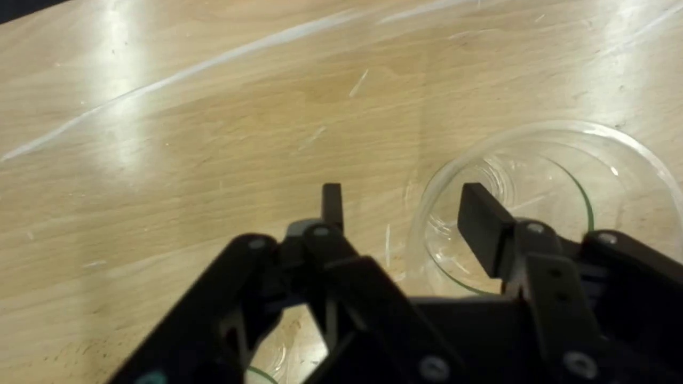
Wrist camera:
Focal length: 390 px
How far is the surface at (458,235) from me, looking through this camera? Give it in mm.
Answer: 226 millimetres
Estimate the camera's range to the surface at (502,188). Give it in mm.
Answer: 221 millimetres
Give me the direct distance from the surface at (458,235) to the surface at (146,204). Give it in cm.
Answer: 18.7 centimetres
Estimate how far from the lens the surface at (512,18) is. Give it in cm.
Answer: 20.9 centimetres
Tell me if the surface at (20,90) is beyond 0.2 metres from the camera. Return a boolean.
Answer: true
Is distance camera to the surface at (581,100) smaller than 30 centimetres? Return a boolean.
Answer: true
